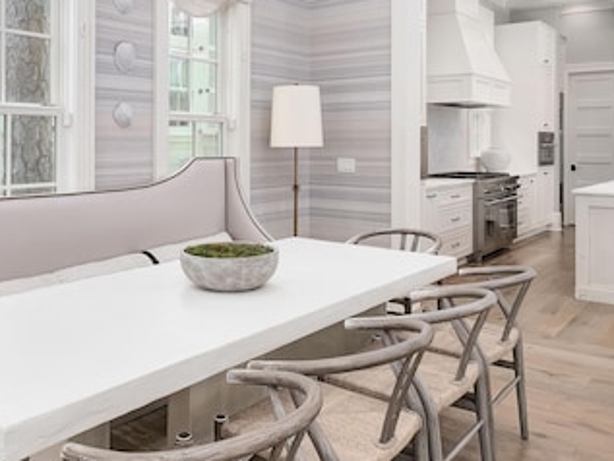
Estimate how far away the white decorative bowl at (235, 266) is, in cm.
199.1
